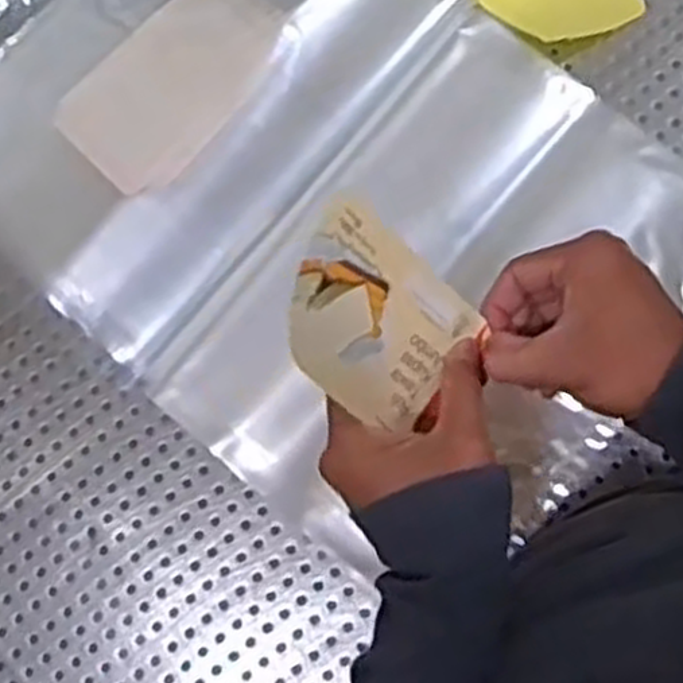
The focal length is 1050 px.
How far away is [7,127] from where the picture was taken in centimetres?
67.7

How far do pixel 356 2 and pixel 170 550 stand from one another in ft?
1.18

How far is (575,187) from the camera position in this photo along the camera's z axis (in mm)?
643

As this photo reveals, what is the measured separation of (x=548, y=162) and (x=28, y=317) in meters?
0.34

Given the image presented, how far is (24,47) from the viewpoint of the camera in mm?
699

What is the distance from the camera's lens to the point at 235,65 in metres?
0.66

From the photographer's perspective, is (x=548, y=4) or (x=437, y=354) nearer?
(x=437, y=354)

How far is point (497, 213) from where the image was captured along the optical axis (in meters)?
0.65

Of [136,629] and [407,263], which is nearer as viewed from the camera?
[407,263]

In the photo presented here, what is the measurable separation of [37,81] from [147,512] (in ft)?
0.93

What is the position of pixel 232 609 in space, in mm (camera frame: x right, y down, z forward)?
(-65, 160, 636)

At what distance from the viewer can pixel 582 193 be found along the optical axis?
0.64m

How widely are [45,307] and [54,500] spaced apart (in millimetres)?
119

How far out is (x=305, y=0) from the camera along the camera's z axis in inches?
26.07

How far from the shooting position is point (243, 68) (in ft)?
2.17

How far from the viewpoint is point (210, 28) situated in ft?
2.19

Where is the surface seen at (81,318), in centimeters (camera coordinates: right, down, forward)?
(-15.9, -1.4, 65.2)

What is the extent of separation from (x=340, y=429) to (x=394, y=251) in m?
0.08

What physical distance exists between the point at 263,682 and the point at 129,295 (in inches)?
9.55

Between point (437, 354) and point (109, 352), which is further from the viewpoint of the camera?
point (109, 352)

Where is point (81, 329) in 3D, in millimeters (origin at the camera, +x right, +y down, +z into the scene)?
(-160, -8, 655)
